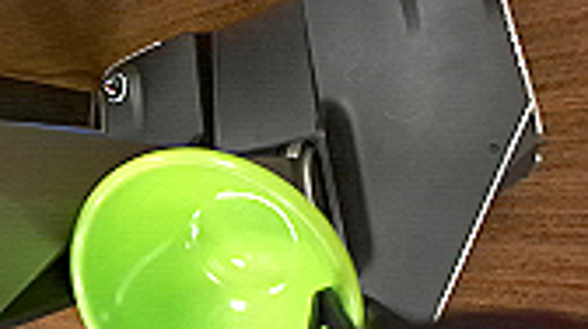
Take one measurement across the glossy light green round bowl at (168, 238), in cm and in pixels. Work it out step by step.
True span: about 10.4 cm
Opposite edges: (75, 238), (337, 238)
Span in the image = 337 - 75 = 262 px
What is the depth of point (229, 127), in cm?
51.3
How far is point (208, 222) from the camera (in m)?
0.162
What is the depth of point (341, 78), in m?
0.411
